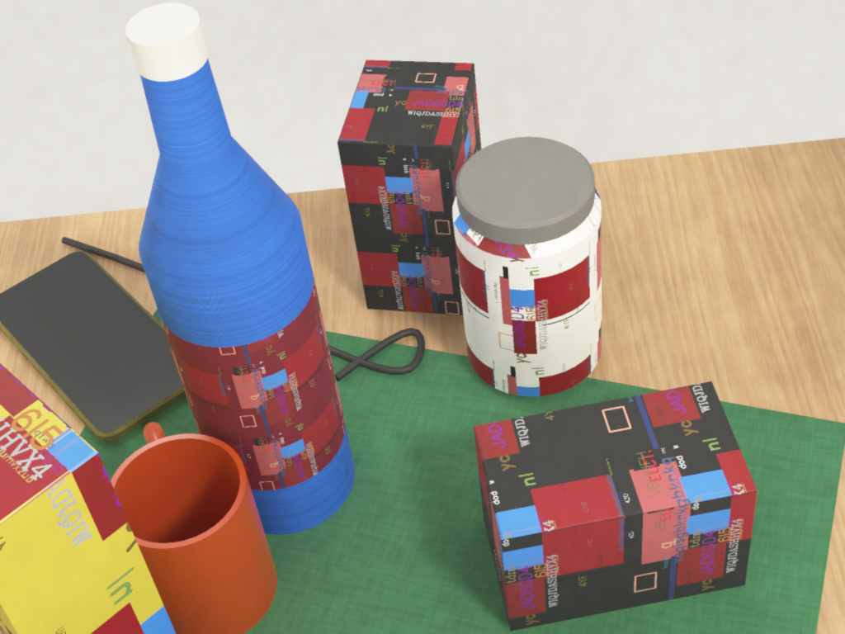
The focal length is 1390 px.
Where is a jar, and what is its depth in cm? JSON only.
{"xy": [530, 265], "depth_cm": 71.3}
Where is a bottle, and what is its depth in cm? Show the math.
Location: (236, 287)
Edges: (152, 293), (305, 242)
Apparent size = sqrt((305 - 152)^2 + (293 - 242)^2) = 161 px
Real size: about 7.4 cm
Distance from the camera = focal length * real size / apparent size = 1390 * 7.4 / 161 = 63.9 cm
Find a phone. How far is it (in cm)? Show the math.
Location: (92, 345)
Edges: (48, 384), (139, 303)
Apparent size = sqrt((139 - 48)^2 + (384 - 303)^2) = 122 px
Real size: about 7.7 cm
Distance from the camera = focal length * real size / apparent size = 1390 * 7.7 / 122 = 87.7 cm
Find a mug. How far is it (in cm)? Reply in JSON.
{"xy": [185, 506], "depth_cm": 72.4}
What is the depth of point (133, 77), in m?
2.225
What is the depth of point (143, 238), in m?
0.627
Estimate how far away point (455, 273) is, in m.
0.821
